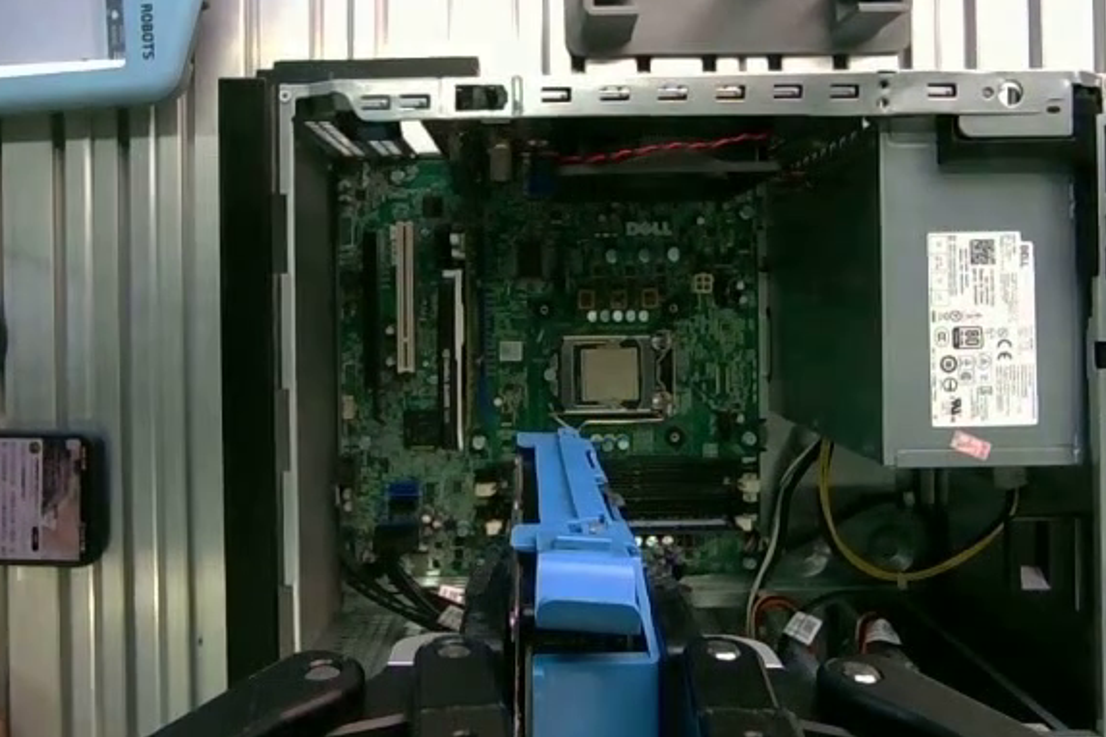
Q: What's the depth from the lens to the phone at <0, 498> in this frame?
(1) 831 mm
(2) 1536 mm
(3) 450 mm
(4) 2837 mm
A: 3
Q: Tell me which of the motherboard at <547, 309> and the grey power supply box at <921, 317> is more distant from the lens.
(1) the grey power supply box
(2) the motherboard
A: 2
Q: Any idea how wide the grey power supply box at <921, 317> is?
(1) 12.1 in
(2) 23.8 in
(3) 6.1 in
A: 3
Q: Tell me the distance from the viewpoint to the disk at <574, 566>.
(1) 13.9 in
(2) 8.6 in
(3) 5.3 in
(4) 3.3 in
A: 3
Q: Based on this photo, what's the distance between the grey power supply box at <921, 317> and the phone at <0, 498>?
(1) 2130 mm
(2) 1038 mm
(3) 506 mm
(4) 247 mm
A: 3
